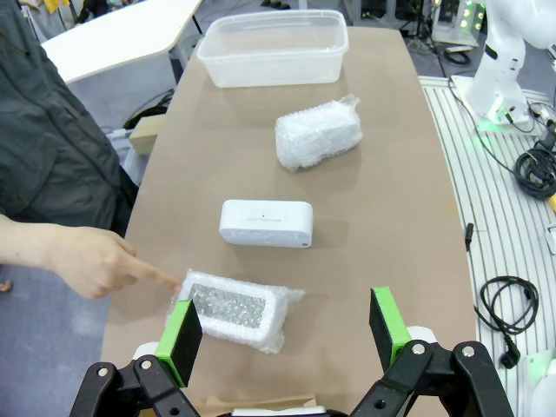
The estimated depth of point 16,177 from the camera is 0.442m.
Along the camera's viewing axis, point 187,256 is 0.506m out.
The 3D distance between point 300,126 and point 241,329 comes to 0.329m.
